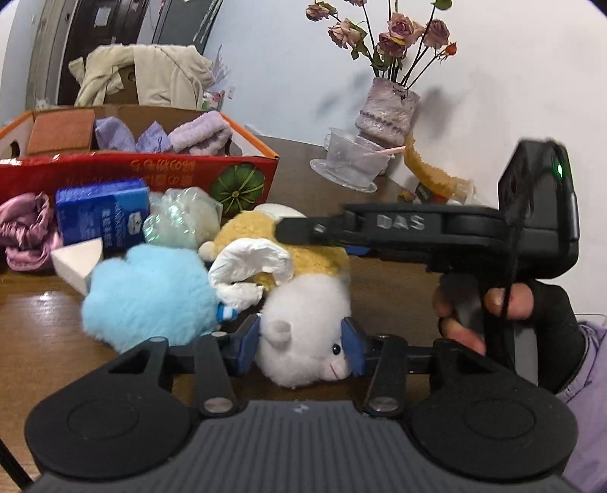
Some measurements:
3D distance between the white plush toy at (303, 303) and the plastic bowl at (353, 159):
41.4 centimetres
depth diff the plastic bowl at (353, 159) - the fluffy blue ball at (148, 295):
36.8 centimetres
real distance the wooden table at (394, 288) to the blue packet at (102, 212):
28.1 centimetres
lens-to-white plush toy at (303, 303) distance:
15.7 centimetres
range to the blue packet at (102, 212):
16.6 centimetres
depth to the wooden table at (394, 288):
29.0 centimetres
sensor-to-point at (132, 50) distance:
68.7 centimetres
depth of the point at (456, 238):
11.3 centimetres
